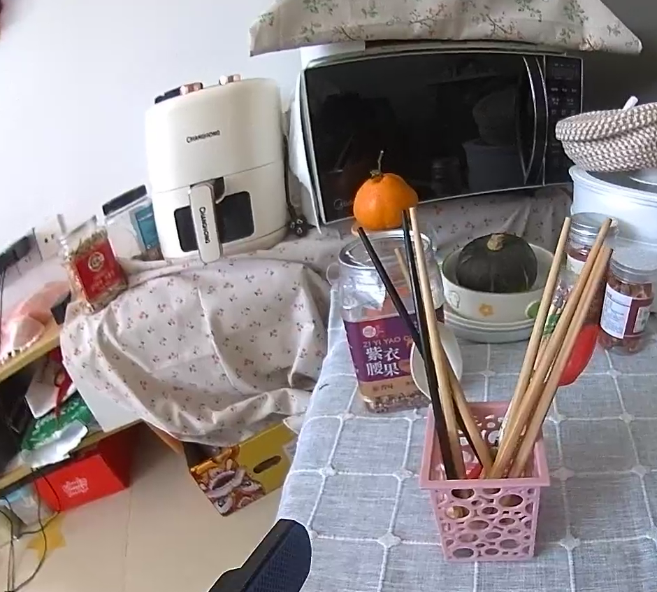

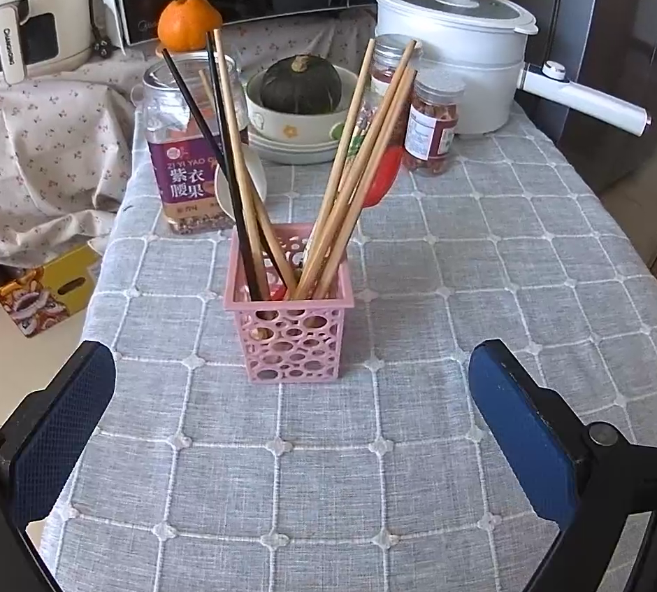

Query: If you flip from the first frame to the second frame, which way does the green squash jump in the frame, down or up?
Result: up
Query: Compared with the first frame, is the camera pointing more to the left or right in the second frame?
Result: right
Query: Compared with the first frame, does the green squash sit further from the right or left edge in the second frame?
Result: right
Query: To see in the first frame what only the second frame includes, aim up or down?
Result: down
